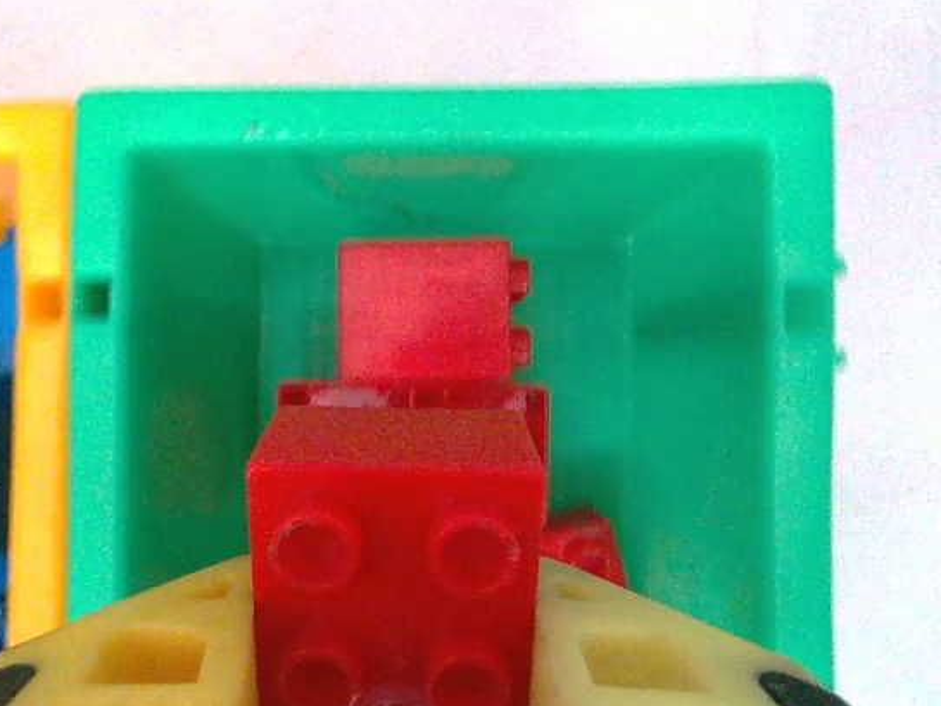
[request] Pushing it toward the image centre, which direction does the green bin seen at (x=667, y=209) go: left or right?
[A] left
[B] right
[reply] A
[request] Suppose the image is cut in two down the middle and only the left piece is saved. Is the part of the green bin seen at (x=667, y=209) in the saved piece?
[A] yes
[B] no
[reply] B
